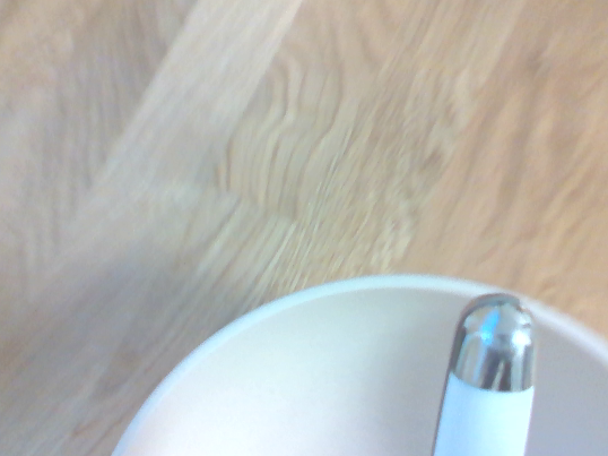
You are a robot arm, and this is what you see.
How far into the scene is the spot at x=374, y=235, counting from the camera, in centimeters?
The estimated depth of the spot at x=374, y=235 from the camera is 30.9 centimeters.
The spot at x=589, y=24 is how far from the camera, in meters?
The camera is separated from the spot at x=589, y=24 by 0.325 meters.
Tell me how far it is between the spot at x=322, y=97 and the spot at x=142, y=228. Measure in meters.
Between the spot at x=322, y=97 and the spot at x=142, y=228, the distance is 0.106 meters.
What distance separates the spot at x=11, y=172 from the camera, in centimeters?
The camera sees the spot at x=11, y=172 at a depth of 34.6 centimeters.
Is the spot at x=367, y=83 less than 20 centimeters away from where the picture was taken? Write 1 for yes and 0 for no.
0
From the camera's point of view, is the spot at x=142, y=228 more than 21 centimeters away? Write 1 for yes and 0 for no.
1
